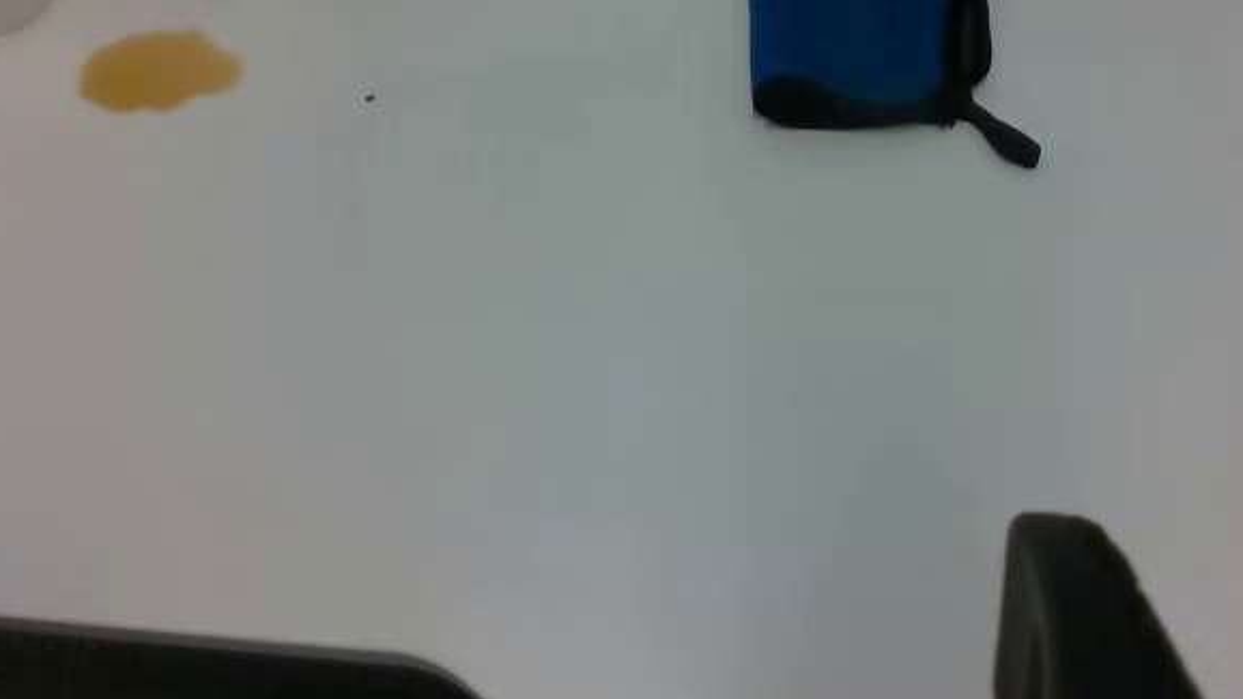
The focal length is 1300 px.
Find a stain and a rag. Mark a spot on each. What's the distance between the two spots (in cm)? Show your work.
Stain: at (160, 72), depth ~ 59.5 cm
Rag: at (856, 11), depth ~ 60.0 cm
Offset in the image plane ~ 31.7 cm
Depth offset = 60.0 - 59.5 = 0.5 cm
Straight-line distance = sqrt(offset in the image plane**2 + depth offset**2) = sqrt(31.7**2 + 0.5**2) = 31.7 cm
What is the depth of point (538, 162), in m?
0.572
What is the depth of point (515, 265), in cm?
54.5
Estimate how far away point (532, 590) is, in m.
0.474
